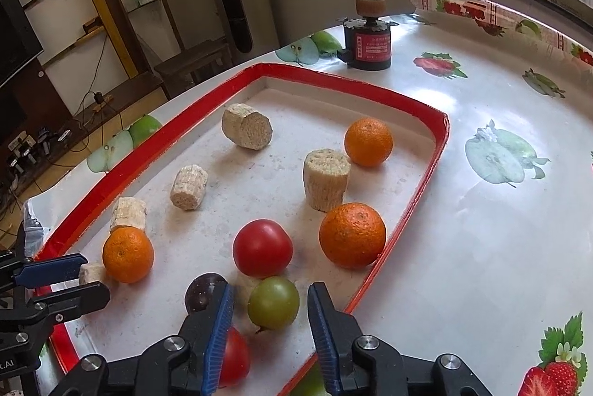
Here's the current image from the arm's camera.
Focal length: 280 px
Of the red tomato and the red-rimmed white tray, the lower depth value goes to the red tomato.
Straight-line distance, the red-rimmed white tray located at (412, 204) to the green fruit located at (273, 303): 92 mm.
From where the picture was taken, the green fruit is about 125 mm away.
